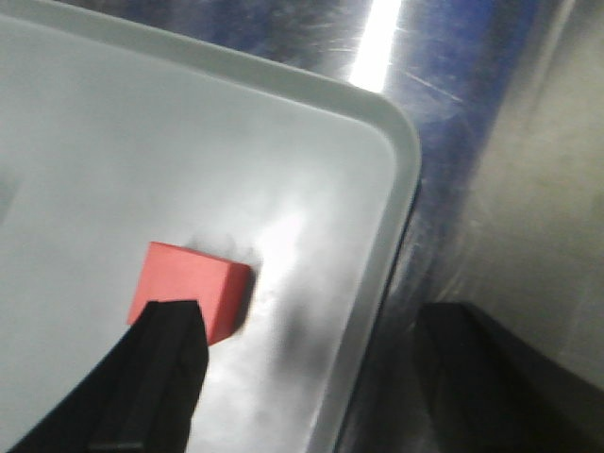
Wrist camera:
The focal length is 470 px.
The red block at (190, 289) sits 0.19 m from the camera.
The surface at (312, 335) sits 0.22 m from the camera.
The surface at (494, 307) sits 0.21 m from the camera.
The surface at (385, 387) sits 0.22 m from the camera.
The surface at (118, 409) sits 0.08 m from the camera.
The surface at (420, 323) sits 0.11 m from the camera.
